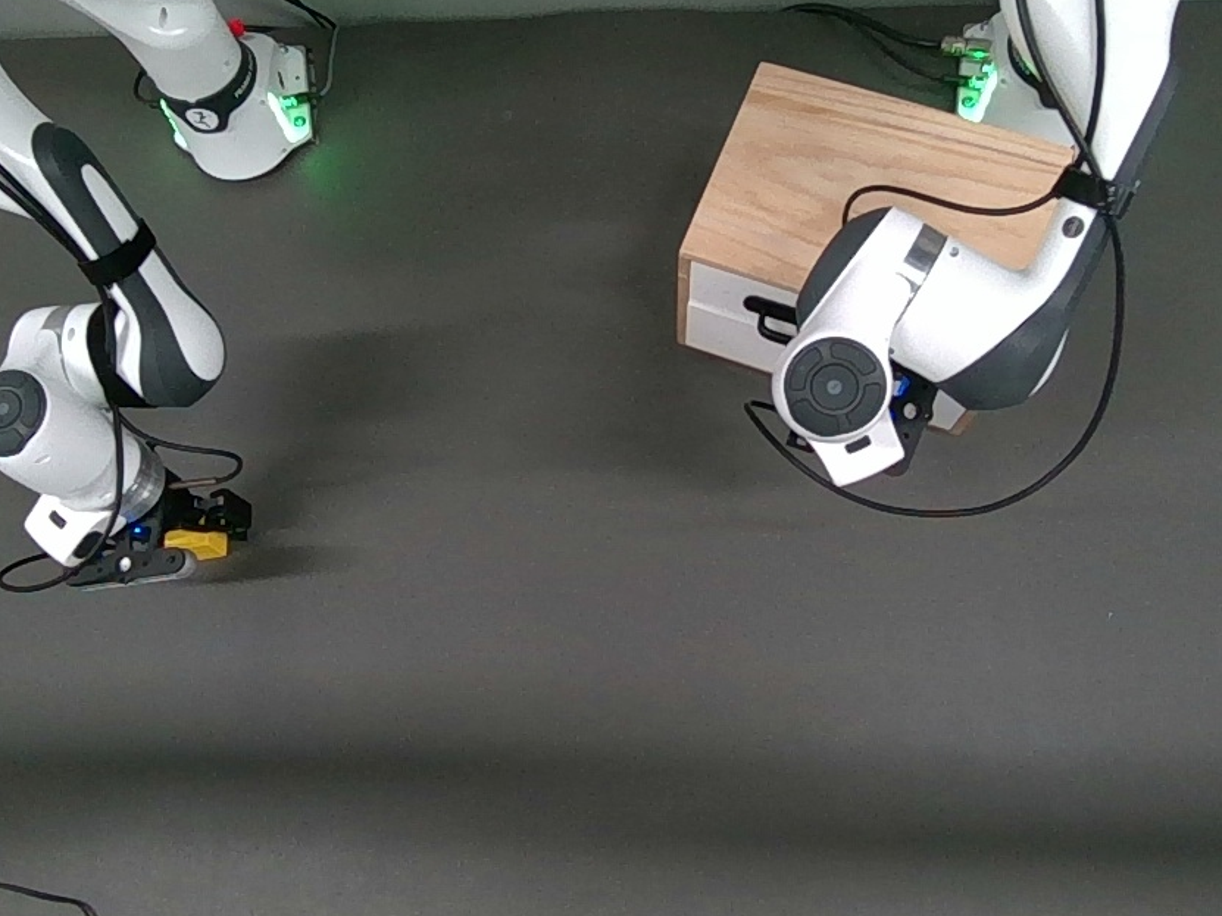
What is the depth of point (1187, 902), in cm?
92.3
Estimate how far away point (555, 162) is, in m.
1.25
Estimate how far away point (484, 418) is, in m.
1.14
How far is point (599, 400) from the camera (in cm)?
113.7
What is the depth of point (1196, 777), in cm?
96.2
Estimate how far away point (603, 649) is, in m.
1.04
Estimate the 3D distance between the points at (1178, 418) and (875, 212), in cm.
63.7
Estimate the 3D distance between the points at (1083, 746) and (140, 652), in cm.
100.0
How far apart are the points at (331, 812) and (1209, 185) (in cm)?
127.4
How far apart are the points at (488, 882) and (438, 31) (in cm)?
109.5
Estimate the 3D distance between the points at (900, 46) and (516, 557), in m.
0.85
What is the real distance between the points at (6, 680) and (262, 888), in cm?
37.2
